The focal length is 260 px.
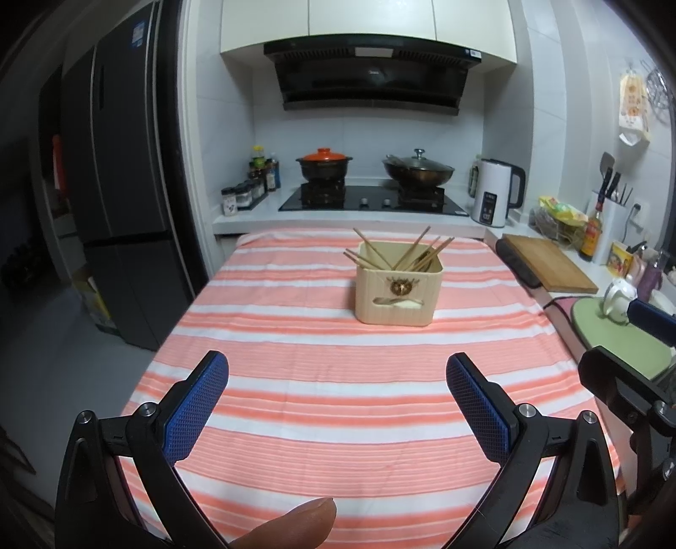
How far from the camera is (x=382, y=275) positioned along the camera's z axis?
41.6 cm

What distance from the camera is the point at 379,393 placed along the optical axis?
345 millimetres

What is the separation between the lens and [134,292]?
3.509 ft

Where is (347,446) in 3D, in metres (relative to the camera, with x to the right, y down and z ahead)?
(0.015, 0.208, 0.276)

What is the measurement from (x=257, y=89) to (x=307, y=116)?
30.5cm

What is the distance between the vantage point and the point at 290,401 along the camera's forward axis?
336 mm

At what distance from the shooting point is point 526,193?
75.3 centimetres

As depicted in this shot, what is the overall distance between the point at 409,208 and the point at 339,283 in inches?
18.82

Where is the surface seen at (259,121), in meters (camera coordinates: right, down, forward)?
(-0.383, -0.794, 1.104)

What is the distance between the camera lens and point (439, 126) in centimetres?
105.0

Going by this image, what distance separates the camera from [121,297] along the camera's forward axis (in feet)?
3.637

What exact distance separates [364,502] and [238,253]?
69.3cm

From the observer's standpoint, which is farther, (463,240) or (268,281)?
(463,240)

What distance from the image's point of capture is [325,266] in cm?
65.1

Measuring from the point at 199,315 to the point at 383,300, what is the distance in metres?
0.375

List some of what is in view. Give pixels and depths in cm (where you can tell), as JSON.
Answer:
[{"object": "cream utensil box", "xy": [396, 291], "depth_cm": 42.8}, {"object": "stove", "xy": [372, 198]}, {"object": "white kettle", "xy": [494, 192], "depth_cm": 70.6}, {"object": "wok", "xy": [418, 168], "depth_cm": 84.4}, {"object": "pink-and-white striped cloth", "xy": [295, 380], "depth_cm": 36.7}, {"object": "dark fridge", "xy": [123, 168], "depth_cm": 74.8}]

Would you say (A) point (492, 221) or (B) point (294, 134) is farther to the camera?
(B) point (294, 134)
